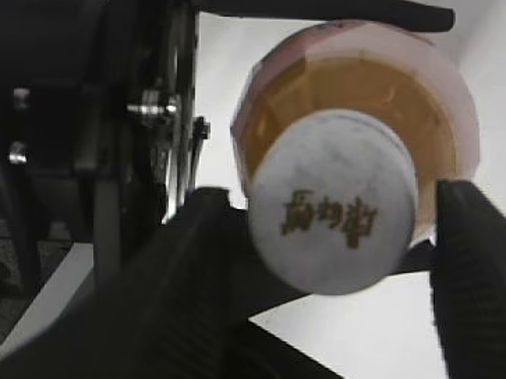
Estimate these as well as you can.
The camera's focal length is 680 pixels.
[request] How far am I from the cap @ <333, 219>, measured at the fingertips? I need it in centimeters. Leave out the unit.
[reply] 1.5
